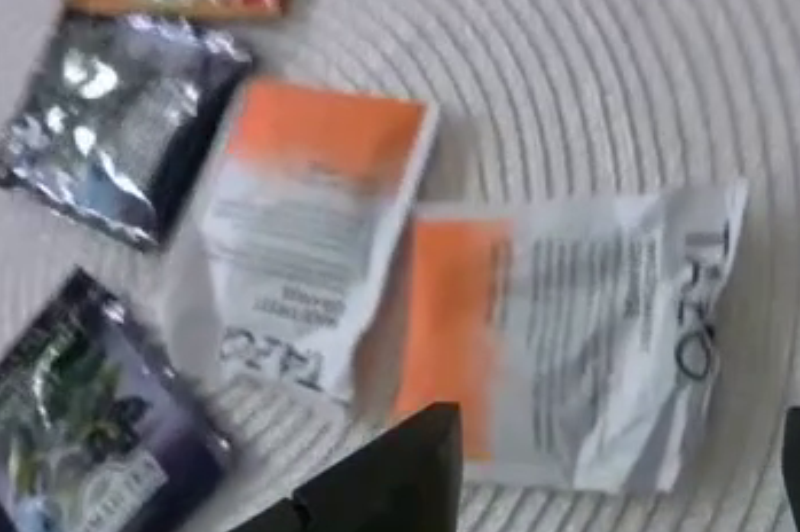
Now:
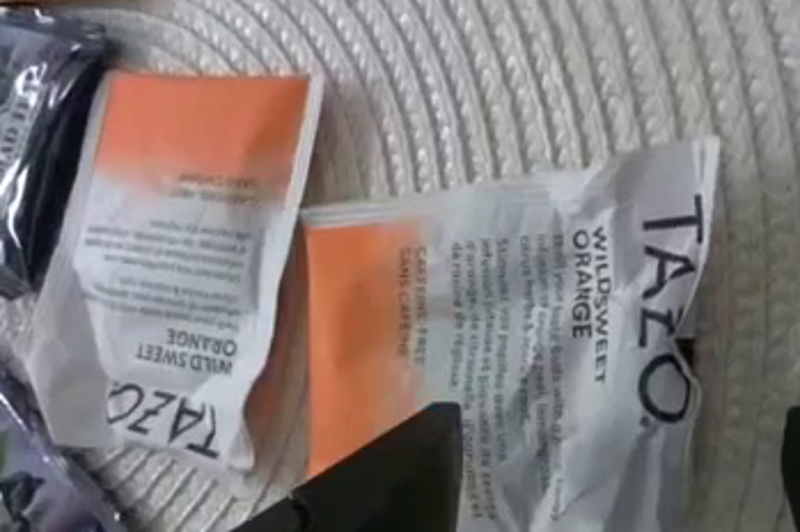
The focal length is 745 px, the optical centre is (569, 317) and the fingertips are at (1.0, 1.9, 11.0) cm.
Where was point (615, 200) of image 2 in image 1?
[665, 221]
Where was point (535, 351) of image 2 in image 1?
[594, 325]
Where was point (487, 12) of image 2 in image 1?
[574, 74]
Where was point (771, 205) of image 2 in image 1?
[778, 235]
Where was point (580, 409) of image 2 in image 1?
[626, 369]
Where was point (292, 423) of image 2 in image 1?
[387, 369]
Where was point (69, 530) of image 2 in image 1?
[175, 446]
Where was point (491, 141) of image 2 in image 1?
[569, 168]
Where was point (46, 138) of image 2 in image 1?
[186, 127]
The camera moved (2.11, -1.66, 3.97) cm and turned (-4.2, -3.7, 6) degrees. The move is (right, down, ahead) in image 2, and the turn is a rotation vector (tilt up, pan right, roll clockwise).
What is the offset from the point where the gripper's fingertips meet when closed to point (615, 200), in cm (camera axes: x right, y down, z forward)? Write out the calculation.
Match in image 1: (665, 221)
Lens distortion: small
Without the rotation = (665, 221) rotated by (4.2, 3.7, -6) degrees = (702, 151)
Disparity in x = 702 - 615 = 87 px
Pixels from centre = 702 - 569 = 133 px
Depth = (focal length * move right - pixels from centre * move ahead) / disparity = (745 * 2.11 - 133 * 3.97) / 87 = (1571.95 - 528.01) / 87 = 1043.94 / 87 = 12.0 cm
Right of the camera = (x - centre x) * depth / focal length = (615 - 569) * 12.0 / 745 = 0.7 cm
Down from the camera = (y - centre y) * depth / focal length = (200 - 317) * 12.0 / 745 = -1.9 cm
Offset = (right, down, depth) - fingertips = (0.7, -1.9, 12.0) - (1.0, 1.9, 11.0) = (-0.3, -3.8, 1.0) cm
Would the fingertips close on that exact spot? no
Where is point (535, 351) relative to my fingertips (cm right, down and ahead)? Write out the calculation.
Match in image 1: (594, 325)
Lens distortion: small
Without the rotation = (594, 325) rotated by (4.2, 3.7, -6) degrees = (640, 265)
Disparity in x = 640 - 535 = 105 px
Pixels from centre = 640 - 569 = 71 px
Depth = (focal length * move right - pixels from centre * move ahead) / disparity = (745 * 2.11 - 71 * 3.97) / 105 = (1571.95 - 281.87) / 105 = 1290.08 / 105 = 12.3 cm
Right of the camera = (x - centre x) * depth / focal length = (535 - 569) * 12.3 / 745 = -0.6 cm
Down from the camera = (y - centre y) * depth / focal length = (351 - 317) * 12.3 / 745 = 0.6 cm
Offset = (right, down, depth) - fingertips = (-0.6, 0.6, 12.3) - (1.0, 1.9, 11.0) = (-1.6, -1.3, 1.3) cm
Would the fingertips close on that exact spot? no
